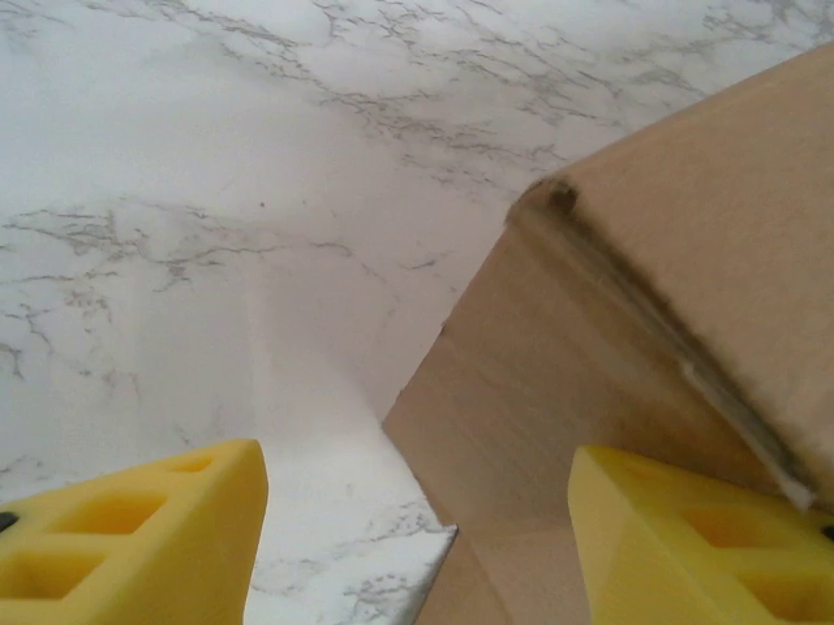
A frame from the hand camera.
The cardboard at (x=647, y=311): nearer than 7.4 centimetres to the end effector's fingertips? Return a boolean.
true
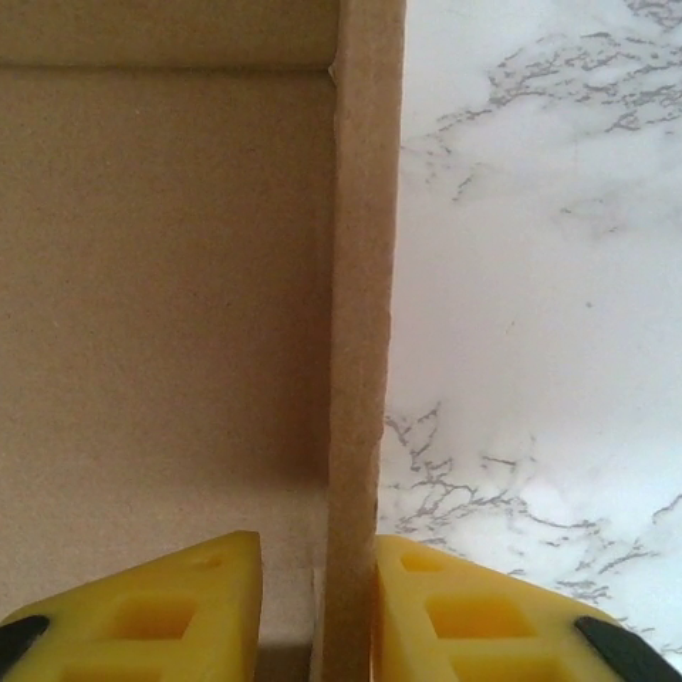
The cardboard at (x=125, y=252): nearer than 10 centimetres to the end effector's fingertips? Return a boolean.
true
